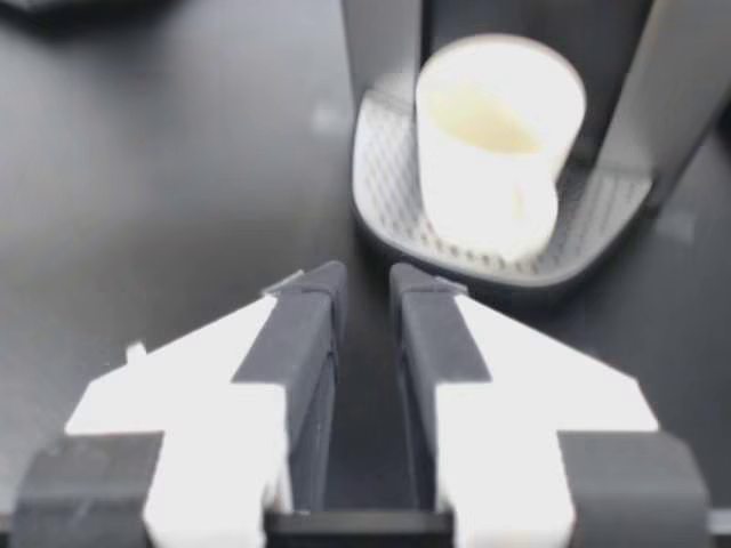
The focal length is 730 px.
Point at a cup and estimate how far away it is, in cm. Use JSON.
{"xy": [500, 102], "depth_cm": 39.2}
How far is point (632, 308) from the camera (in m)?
0.431
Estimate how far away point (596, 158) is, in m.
0.431
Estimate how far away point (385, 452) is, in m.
0.385
